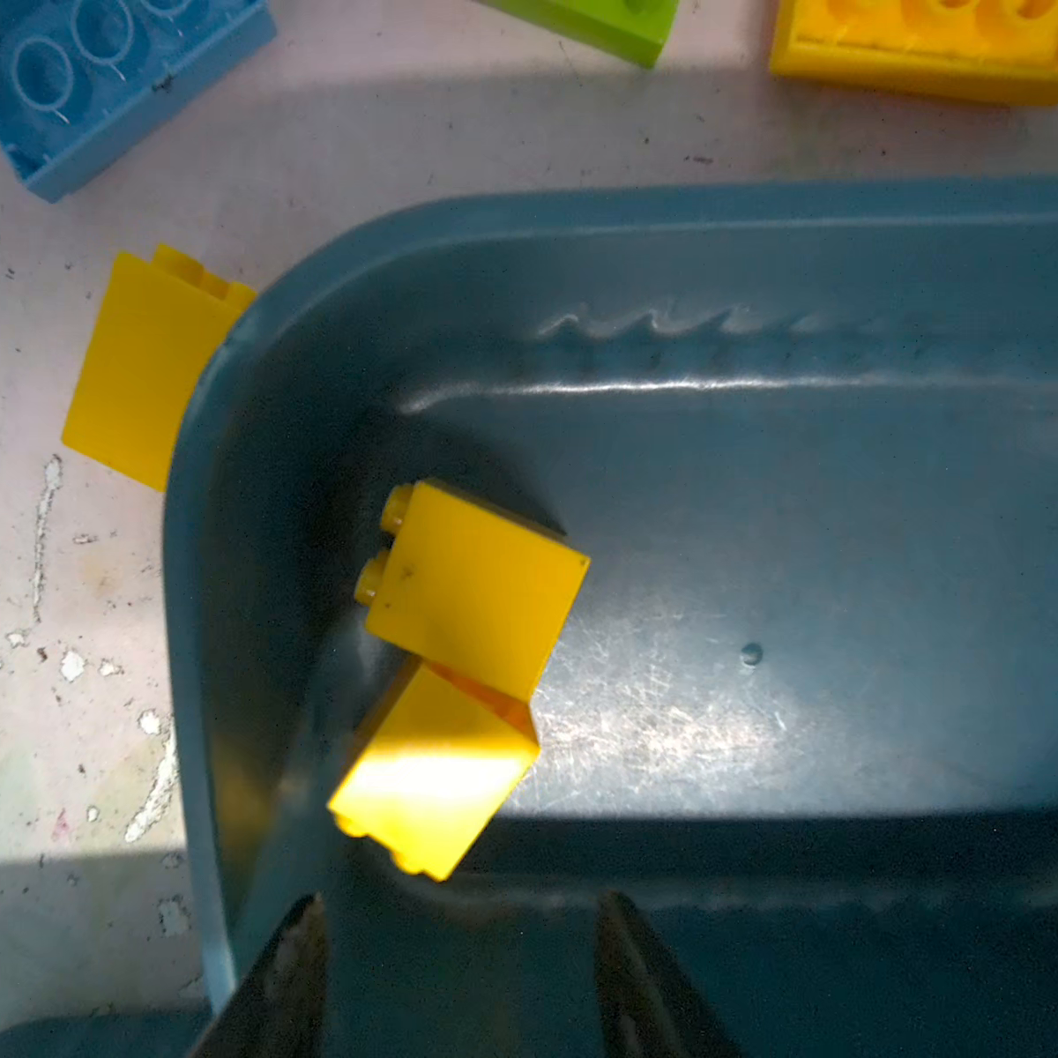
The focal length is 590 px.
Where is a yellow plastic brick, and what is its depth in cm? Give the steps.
Position in the image: (472, 589)
Endpoints: (386, 550), (561, 627)
Apparent span = √((561 - 386)² + (627 - 550)²) = 191 px
Real span ≈ 3.9 cm
Depth = focal length × real span / apparent span = 590 × 3.9 / 191 = 12.0 cm
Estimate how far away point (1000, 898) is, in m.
0.166
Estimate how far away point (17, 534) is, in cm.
15.7
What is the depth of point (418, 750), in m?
0.124
